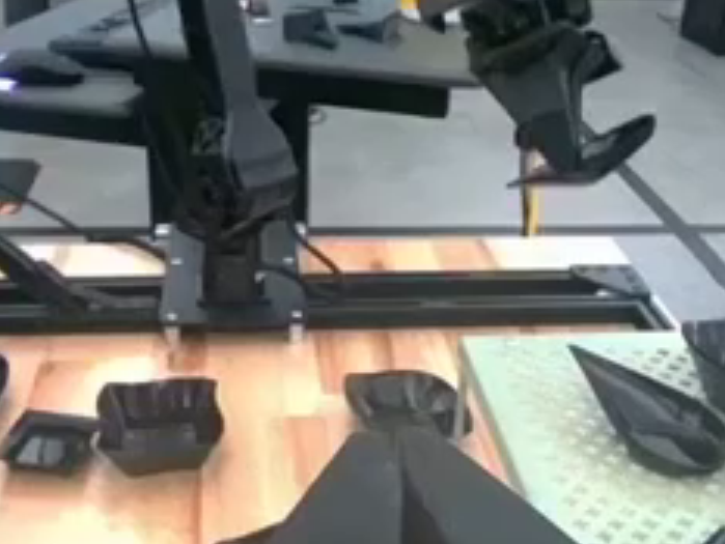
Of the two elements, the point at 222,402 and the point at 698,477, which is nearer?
the point at 698,477

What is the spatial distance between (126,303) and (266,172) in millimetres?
172

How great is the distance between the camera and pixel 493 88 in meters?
0.578

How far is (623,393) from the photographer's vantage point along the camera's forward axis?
508 mm

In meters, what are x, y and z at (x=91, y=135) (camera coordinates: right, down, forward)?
(-0.330, -0.165, 1.213)

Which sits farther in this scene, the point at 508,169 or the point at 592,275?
the point at 508,169

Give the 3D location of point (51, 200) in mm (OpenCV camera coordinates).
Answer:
(-979, -223, 3127)

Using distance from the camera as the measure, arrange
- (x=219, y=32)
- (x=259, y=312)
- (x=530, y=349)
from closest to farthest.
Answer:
(x=530, y=349)
(x=219, y=32)
(x=259, y=312)

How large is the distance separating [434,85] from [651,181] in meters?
2.528

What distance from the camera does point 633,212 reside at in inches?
127.68

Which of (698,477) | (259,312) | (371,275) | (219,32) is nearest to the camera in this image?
(698,477)

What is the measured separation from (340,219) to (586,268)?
6.963 ft

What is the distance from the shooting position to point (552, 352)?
0.573m

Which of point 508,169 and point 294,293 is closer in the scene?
point 294,293

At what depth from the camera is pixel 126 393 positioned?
71.4cm

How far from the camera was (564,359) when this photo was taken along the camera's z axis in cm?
57.0

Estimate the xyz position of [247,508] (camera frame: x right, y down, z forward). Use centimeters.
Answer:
(-7.7, 15.7, 66.4)

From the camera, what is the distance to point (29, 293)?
0.850m

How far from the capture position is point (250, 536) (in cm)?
62.9

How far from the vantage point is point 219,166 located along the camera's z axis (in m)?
0.818

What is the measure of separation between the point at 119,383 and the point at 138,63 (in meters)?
0.620

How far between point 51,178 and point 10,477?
2757mm

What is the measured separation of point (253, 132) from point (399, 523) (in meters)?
0.757
